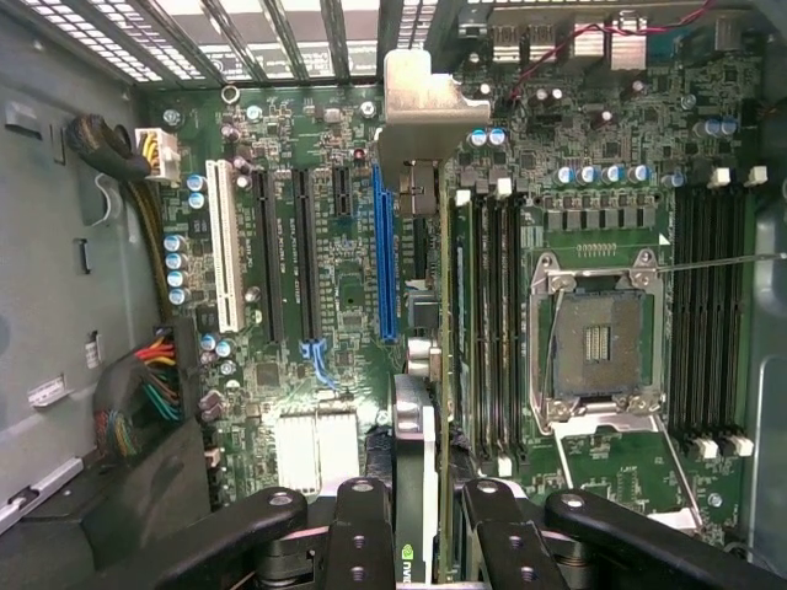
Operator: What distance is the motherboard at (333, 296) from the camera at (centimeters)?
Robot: 26.0 cm
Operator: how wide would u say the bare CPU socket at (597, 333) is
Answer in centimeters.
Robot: 5.0 cm
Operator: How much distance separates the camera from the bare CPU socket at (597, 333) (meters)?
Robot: 0.268 m
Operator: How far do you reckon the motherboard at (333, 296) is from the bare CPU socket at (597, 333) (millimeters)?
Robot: 147 mm
